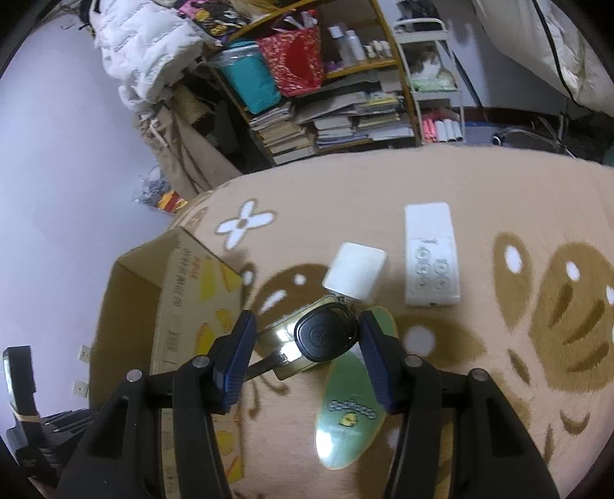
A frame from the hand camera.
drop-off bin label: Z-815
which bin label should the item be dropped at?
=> Z-815
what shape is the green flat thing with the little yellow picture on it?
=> elongated oval
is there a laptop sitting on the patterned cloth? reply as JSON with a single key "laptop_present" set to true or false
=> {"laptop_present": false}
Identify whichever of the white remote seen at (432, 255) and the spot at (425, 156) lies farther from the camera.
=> the spot at (425, 156)
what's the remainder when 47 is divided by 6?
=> 5
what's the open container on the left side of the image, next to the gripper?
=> a cardboard box
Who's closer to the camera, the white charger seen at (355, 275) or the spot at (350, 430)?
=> the spot at (350, 430)
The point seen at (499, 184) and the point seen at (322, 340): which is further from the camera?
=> the point seen at (499, 184)
